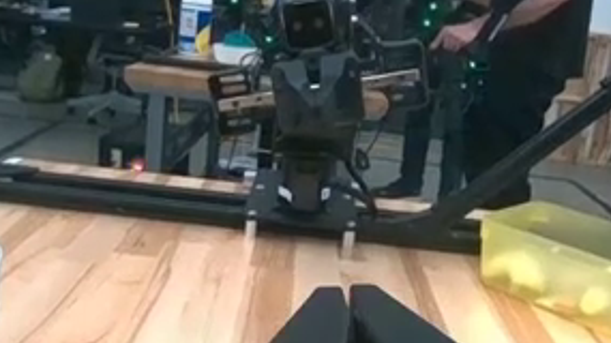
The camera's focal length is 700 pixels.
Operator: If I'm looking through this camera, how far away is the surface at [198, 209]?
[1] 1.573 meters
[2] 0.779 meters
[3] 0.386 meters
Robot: 2
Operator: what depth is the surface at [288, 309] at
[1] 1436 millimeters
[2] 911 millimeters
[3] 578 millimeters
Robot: 3
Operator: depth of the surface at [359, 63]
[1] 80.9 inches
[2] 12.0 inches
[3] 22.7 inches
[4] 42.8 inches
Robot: 3
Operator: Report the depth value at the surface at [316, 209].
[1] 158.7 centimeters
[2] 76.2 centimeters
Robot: 2
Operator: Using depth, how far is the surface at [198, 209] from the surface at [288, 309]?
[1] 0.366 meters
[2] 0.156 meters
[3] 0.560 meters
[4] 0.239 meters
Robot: 4
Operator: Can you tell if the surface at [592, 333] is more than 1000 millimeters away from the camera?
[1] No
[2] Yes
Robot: 1
